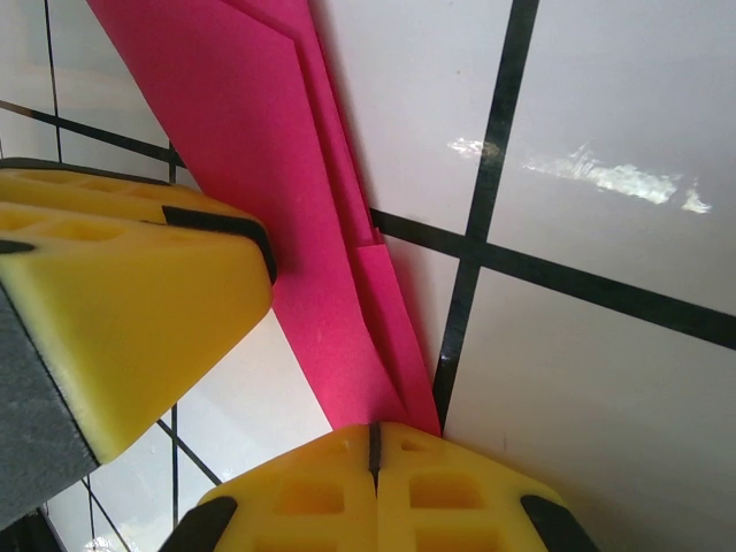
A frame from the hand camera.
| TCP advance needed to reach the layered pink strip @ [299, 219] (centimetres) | 2.2 |
